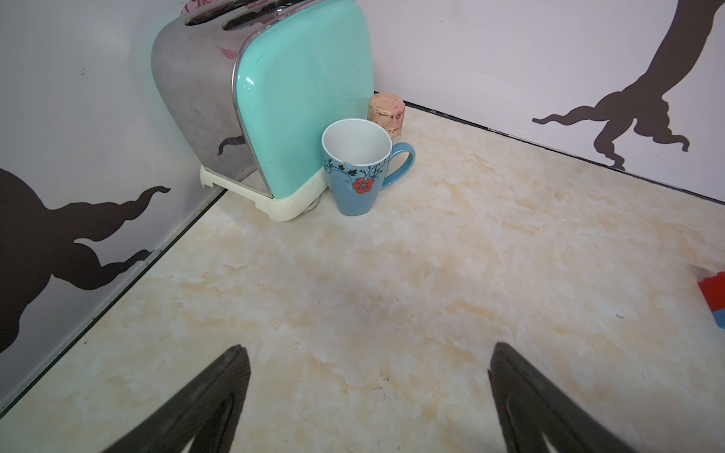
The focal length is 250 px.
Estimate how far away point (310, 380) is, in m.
0.247
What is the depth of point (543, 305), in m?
0.309
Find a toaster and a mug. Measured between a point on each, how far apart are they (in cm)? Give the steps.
Toaster: at (274, 97), depth ~ 25.1 cm
Mug: at (357, 168), depth ~ 27.5 cm
Gap in the image plane ~ 10.1 cm
Depth gap = 27.5 - 25.1 = 2.4 cm
Distance = sqrt(gap in the image plane**2 + depth gap**2) = sqrt(10.1**2 + 2.4**2) = 10.4 cm
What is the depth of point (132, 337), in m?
0.257
